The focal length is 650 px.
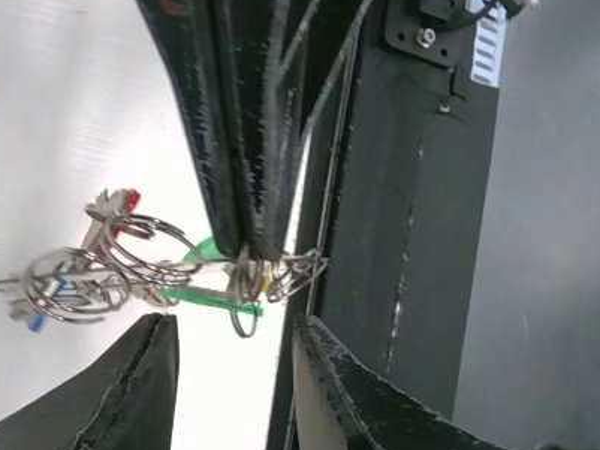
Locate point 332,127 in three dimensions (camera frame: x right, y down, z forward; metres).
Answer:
(0.023, -0.070, 0.476)

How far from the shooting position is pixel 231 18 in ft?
0.353

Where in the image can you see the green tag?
(202,299)

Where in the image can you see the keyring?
[276,272]

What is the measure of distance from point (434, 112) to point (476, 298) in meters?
0.149

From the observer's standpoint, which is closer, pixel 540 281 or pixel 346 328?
pixel 346 328

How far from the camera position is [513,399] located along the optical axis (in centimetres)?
54.1

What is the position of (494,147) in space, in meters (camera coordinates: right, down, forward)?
(0.155, -0.062, 0.542)

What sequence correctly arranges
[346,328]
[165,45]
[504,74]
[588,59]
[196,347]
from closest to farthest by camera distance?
[165,45], [196,347], [346,328], [504,74], [588,59]

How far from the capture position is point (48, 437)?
0.246 ft

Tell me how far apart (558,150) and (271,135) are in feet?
1.654

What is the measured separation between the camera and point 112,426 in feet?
0.262

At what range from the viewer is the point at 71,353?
15.10 inches

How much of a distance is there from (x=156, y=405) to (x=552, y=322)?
513mm

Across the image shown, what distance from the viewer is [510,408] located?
0.538 metres

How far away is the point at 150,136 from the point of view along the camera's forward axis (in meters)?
0.411

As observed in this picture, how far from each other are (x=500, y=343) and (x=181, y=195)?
0.950 feet

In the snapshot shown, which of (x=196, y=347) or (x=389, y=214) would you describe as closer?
(x=196, y=347)

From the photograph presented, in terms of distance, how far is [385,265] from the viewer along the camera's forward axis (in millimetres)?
488
